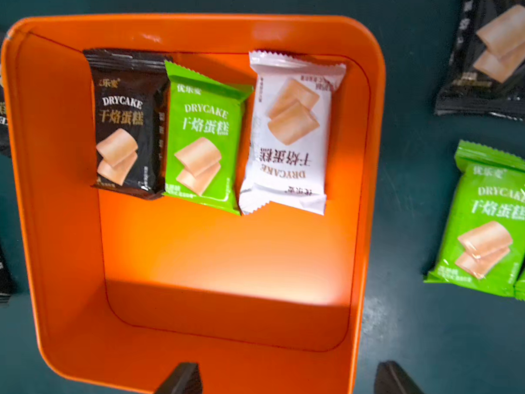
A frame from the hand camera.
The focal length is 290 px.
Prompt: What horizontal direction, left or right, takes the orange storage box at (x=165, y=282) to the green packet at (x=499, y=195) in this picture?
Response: right

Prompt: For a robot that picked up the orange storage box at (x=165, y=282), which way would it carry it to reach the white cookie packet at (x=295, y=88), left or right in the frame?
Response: right

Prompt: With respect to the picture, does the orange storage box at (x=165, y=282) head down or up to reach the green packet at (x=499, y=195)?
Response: up

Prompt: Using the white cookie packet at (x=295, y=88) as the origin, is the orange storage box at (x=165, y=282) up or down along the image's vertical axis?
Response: down

